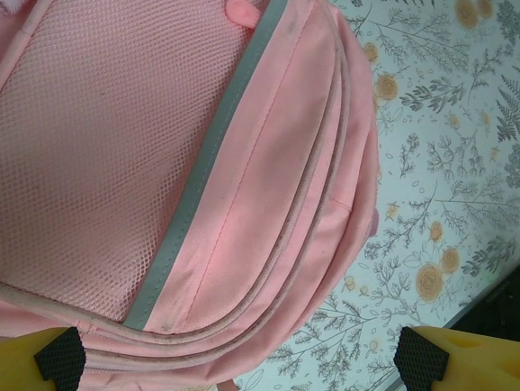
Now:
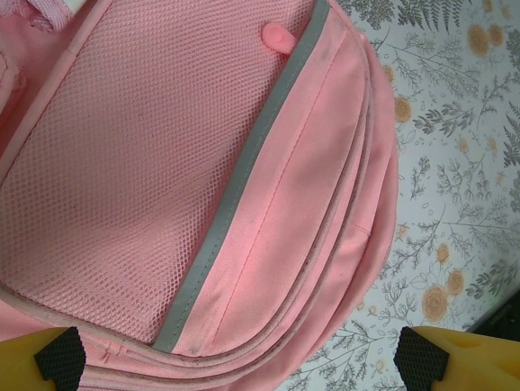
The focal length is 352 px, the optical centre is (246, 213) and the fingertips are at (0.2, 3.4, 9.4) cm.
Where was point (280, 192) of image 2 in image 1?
[251, 167]
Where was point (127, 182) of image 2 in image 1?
[91, 161]
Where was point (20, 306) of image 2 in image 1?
out of view
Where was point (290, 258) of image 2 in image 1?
[263, 232]
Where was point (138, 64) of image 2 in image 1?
[98, 43]
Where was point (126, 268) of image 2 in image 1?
[94, 248]
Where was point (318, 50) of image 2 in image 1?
[283, 22]
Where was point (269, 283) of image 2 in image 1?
[243, 258]
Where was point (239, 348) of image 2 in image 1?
[214, 324]
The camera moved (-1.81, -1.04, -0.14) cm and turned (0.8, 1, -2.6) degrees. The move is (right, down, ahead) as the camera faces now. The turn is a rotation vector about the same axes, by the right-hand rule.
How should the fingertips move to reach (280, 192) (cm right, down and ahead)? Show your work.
Match in image 1: (251, 167)
Lens distortion: small
Corrected for the turn = (251, 167) rotated by (-0.8, -1, 2.6) degrees = (247, 172)
Disparity in x = 247 − 280 = -33 px
Pixels from centre = 247 − 246 = 1 px
Depth = (focal length × move right − pixels from centre × move ahead) / disparity = (352 × (-1.81) − 1 × (-0.14)) / (-33) = (-637.12 − (-0.14)) / (-33) = -636.98 / (-33) = 19.3 cm
Right of the camera = (x − centre x) × depth / focal length = (280 − 246) × 19.3 / 352 = 1.9 cm
Down from the camera = (y − centre y) × depth / focal length = (192 − 213) × 19.3 / 352 = -1.2 cm
Offset = (right, down, depth) − fingertips = (1.9, -1.2, 19.3) − (0.2, 3.4, 9.4) = (1.7, -4.6, 9.9) cm
Between the fingers? no
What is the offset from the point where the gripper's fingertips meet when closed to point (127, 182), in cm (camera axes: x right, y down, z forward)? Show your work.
Match in image 1: (91, 161)
Lens distortion: small
Corrected for the turn = (91, 161) rotated by (-0.8, -1, 2.6) degrees = (86, 158)
Disparity in x = 86 − 127 = -41 px
Pixels from centre = 86 − 246 = -160 px
Depth = (focal length × move right − pixels from centre × move ahead) / disparity = (352 × (-1.81) − (-160) × (-0.14)) / (-41) = (-637.12 − 22.4) / (-41) = -659.52 / (-41) = 16.1 cm
Right of the camera = (x − centre x) × depth / focal length = (127 − 246) × 16.1 / 352 = -5.4 cm
Down from the camera = (y − centre y) × depth / focal length = (182 − 213) × 16.1 / 352 = -1.4 cm
Offset = (right, down, depth) − fingertips = (-5.4, -1.4, 16.1) − (0.2, 3.4, 9.4) = (-5.6, -4.8, 6.7) cm
Between the fingers? no
